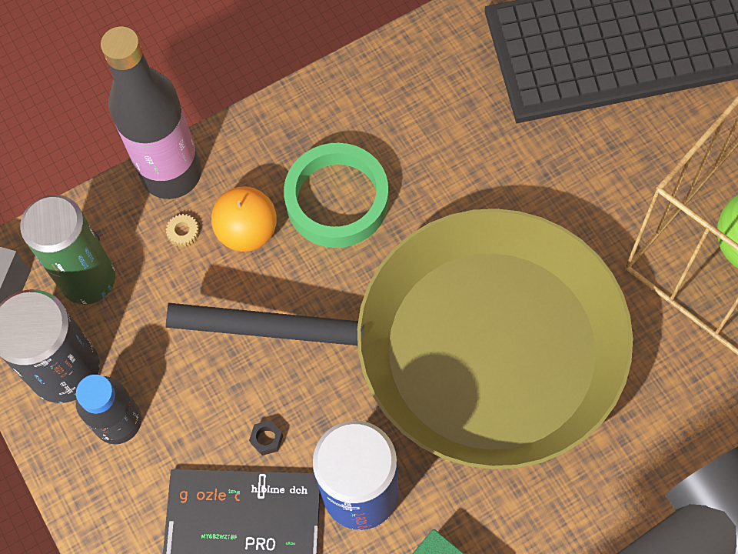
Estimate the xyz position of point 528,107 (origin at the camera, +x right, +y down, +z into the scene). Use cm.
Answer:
(15.4, -16.3, 124.2)

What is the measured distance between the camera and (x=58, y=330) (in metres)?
1.059

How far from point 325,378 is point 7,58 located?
4.462 ft

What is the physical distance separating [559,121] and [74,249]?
1.572 ft

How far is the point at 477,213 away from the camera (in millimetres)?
1170

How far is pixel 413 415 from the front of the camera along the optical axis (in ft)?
3.740

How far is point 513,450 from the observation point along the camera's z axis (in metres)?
1.122

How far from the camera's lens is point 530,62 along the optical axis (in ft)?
4.133

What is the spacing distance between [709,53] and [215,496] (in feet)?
2.080

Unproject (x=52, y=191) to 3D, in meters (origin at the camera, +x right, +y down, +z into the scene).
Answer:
(-0.536, -0.144, 2.186)

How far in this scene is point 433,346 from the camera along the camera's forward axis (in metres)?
1.167

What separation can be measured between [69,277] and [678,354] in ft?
1.791

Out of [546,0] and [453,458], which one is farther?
[546,0]

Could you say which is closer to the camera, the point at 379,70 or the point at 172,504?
the point at 172,504

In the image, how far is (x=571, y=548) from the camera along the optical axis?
1.100 metres

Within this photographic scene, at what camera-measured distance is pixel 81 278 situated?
114.0cm
